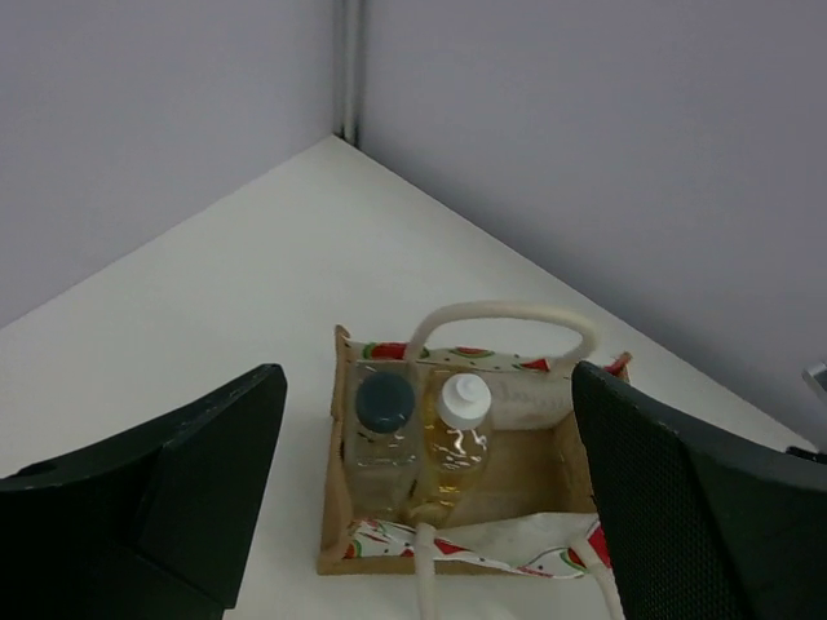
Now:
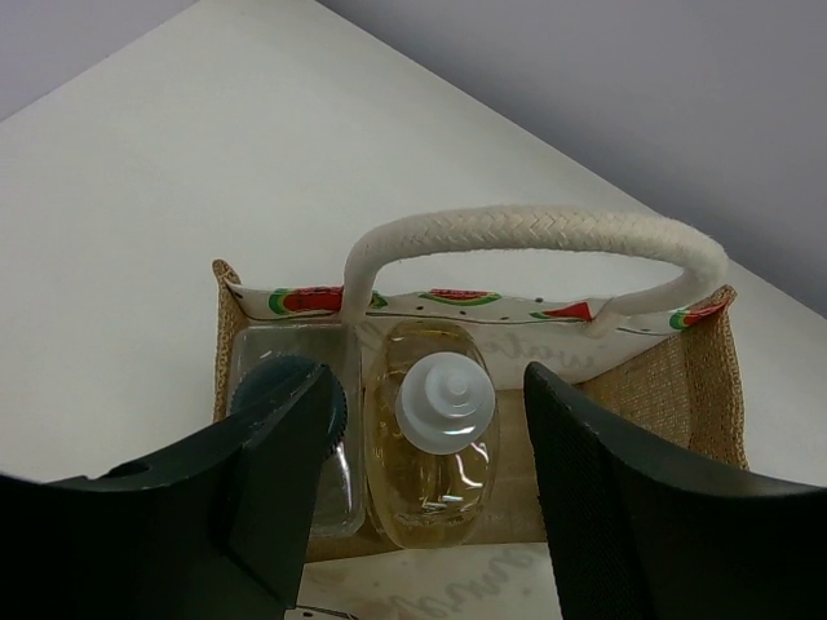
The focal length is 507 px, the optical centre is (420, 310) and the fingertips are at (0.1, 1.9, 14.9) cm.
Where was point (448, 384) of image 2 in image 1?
[468, 384]
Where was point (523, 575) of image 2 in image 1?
[510, 531]
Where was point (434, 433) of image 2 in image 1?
[462, 413]
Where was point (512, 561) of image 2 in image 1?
[502, 525]
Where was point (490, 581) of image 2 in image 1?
[487, 538]
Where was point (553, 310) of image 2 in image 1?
[525, 363]
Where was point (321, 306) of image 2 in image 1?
[391, 355]
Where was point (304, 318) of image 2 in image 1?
[383, 361]
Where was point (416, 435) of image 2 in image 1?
[449, 415]
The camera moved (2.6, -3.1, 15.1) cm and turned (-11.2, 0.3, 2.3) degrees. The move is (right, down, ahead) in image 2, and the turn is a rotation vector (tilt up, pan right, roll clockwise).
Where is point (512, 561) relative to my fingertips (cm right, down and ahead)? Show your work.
In image 1: (502, 525)
Lens distortion: small
With the camera's turn undone = (502, 525) rotated by (11.2, -0.3, -2.3) degrees = (501, 413)
Parallax in y = 413 - 561 = -148 px
Pixels from centre = 413 - 310 = 103 px
Depth = (focal length * move down - pixels from centre * move ahead) / parallax = (507 * (-3.1) - 103 * 15.1) / (-148) = (-1571.7 - 1555.3) / (-148) = -3127 / (-148) = 21.1 cm
Right of the camera = (x - centre x) * depth / focal length = (512 - 420) * 21.1 / 507 = 3.8 cm
Down from the camera = (y - centre y) * depth / focal length = (561 - 310) * 21.1 / 507 = 10.4 cm
Offset = (right, down, depth) - fingertips = (3.8, 10.4, 21.1) - (0.1, 1.9, 14.9) = (3.7, 8.5, 6.2) cm
If I closed now, would that point be between the fingertips? no
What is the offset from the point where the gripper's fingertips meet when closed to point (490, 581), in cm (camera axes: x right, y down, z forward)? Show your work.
In image 1: (487, 538)
Lens distortion: small
With the camera's turn undone = (487, 538) rotated by (11.2, -0.3, -2.3) degrees = (487, 425)
Parallax in y = 425 - 581 = -156 px
Pixels from centre = 425 - 310 = 115 px
Depth = (focal length * move down - pixels from centre * move ahead) / parallax = (507 * (-3.1) - 115 * 15.1) / (-156) = (-1571.7 - 1736.5) / (-156) = -3308.2 / (-156) = 21.2 cm
Right of the camera ~ 3.0 cm
Down from the camera ~ 11.5 cm
Offset = (right, down, depth) - fingertips = (3.0, 11.5, 21.2) - (0.1, 1.9, 14.9) = (2.9, 9.6, 6.3) cm
If I closed now, would that point be between the fingertips? no
